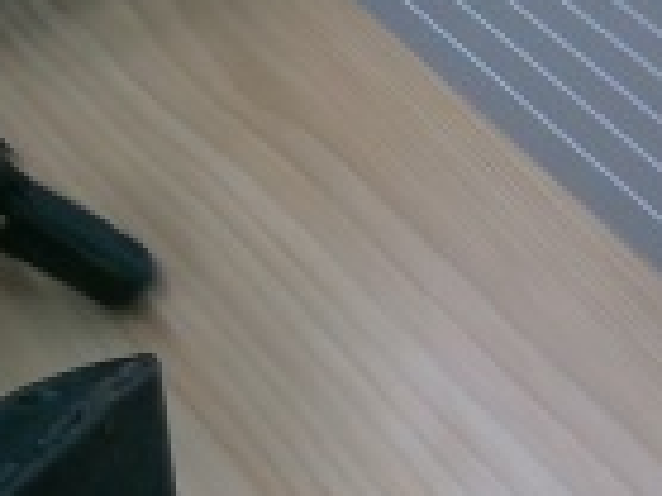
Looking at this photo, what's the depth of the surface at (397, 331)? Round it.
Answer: The surface at (397, 331) sits about 0.27 m away.
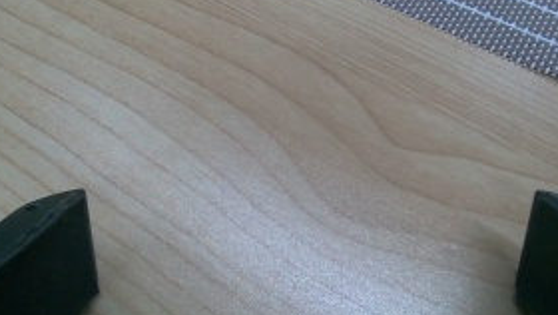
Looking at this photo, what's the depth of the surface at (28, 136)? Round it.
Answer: The surface at (28, 136) sits about 0.11 m away.
